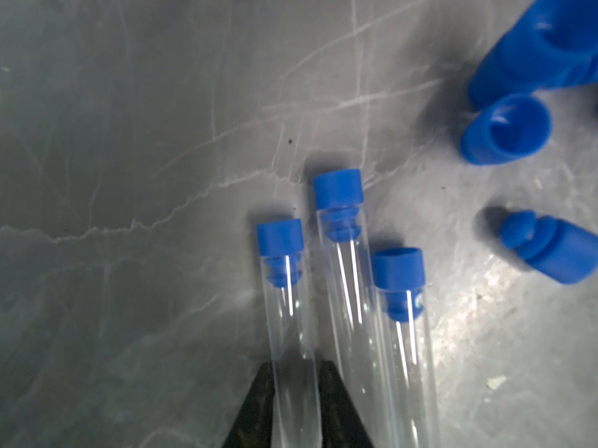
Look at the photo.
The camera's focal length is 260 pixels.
Q: Find the distance between the surface at (207, 54) and the camera.
A: 9.7 centimeters.
Q: The surface at (272, 442) is how far from the surface at (202, 38)?
A: 12.1 centimeters.
Q: Distance of the surface at (549, 190) from the lens?
A: 8.1 centimeters.
